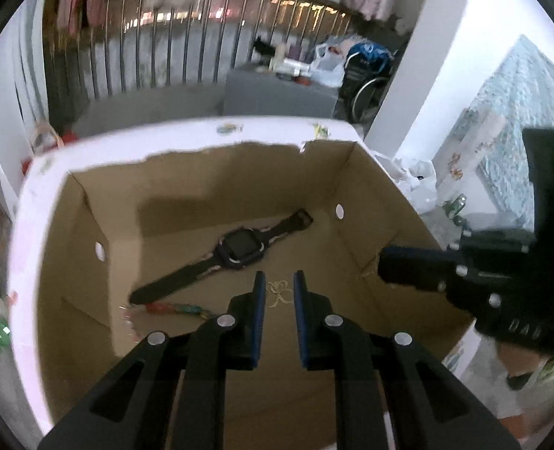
camera to the spot at [228, 32] distance pls
I'd estimate 1434 mm.
In this picture, how far from the camera is the wheelchair at pixel [367, 87]?
Looks like 1333 mm.
Which sits further from the lens, the spot at [316, 326] or the spot at [196, 105]?
The spot at [196, 105], I'd say.
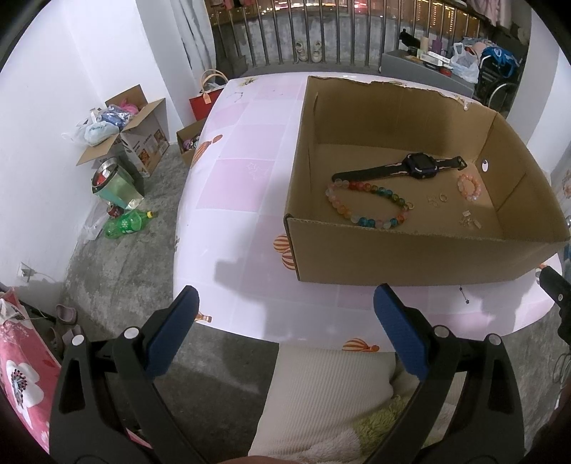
camera to the black watch at pixel [410, 167] distance pls
I'd estimate 259 mm.
In this picture, how far from the camera is the green bottle at pixel [128, 223]?
Looks like 833 mm.
Which sits further from the lens, the spot at [312, 308] or the open cardboard box at pixel [410, 257]?
The spot at [312, 308], I'd say.
